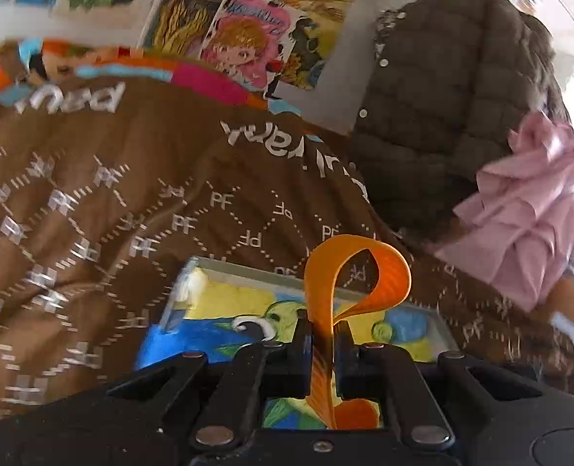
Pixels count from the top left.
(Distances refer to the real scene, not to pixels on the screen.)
Prompt: Measure how far pixel (235, 230) and pixel (559, 63) are from each other. Answer in a sentence.
Response: The distance is about 162.7cm.

Prompt: Between pixel (559, 63) and pixel (549, 378), which is at greater depth? Answer in a sentence.
Response: I think pixel (559, 63).

Prompt: How far back from the lens is pixel (143, 332)? Tell me briefly.
Response: 35.8cm, roughly.

Prompt: As seen in the photo, which lies farther from the camera: pixel (147, 206) or pixel (146, 343)? Answer in a sentence.
Response: The farther one is pixel (147, 206).

Prompt: Could you work out the distance between pixel (146, 343) and pixel (143, 332)? Tell me briefly.
Response: Around 5.3cm, point to point.

Prompt: Depth to pixel (306, 26), please. Tell me briefly.
Response: Somewhere near 96.2cm.

Prompt: Depth of pixel (235, 230) from the viewer? Tell me briefly.
Response: About 52.4cm.

